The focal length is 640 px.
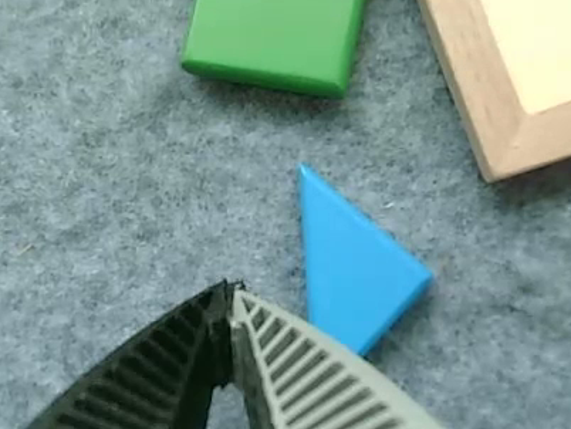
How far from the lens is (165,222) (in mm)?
142

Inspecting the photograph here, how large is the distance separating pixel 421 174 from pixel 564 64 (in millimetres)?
35

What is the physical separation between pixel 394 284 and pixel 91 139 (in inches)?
2.95

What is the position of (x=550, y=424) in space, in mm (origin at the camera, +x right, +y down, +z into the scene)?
(52, 41, 129)

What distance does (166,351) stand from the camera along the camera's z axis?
4.08 inches

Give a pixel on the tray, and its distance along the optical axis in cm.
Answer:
[546,108], 12.5 cm

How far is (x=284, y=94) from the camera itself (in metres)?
0.140

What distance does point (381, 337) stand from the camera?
0.417 ft

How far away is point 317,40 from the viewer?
0.428 ft

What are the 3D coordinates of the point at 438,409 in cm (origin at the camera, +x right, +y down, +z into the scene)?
(3.1, 4.0, 13.2)

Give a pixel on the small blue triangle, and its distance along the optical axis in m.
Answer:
[354, 269], 0.127 m

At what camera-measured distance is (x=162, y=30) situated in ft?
0.476

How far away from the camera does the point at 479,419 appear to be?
0.131 metres

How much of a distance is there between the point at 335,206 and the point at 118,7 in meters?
0.069

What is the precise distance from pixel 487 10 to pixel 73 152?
3.71 inches

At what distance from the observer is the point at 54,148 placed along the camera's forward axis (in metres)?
0.146
